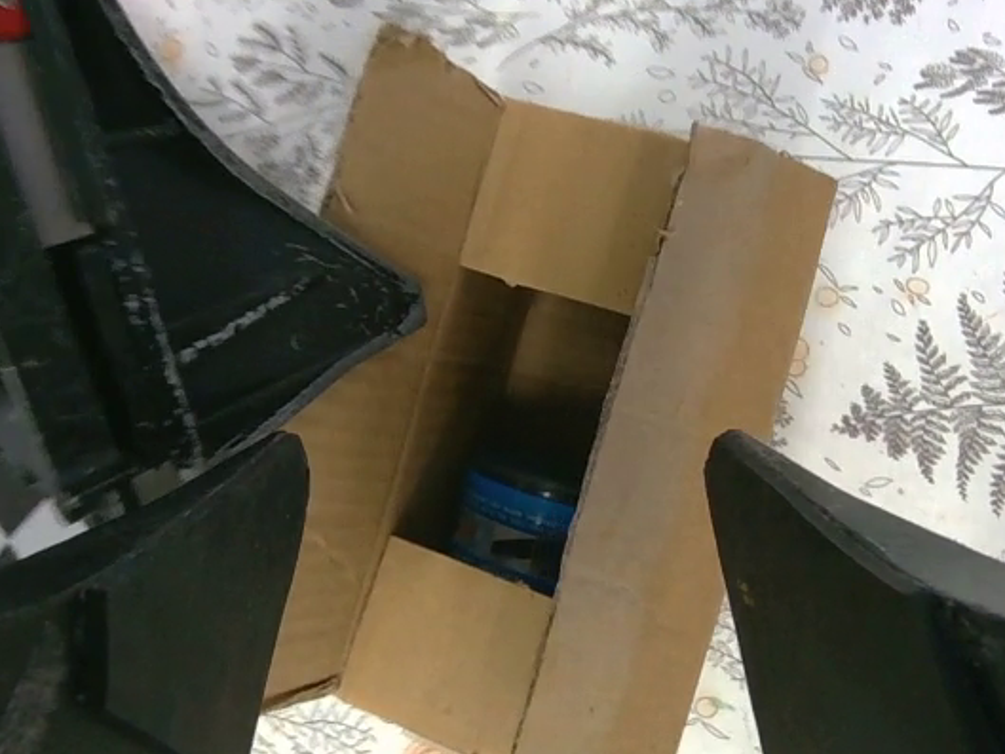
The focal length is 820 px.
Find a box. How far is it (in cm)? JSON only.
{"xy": [616, 283], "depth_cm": 22.2}
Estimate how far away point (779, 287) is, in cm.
20.8
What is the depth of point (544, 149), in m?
0.227
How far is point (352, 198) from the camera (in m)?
0.198
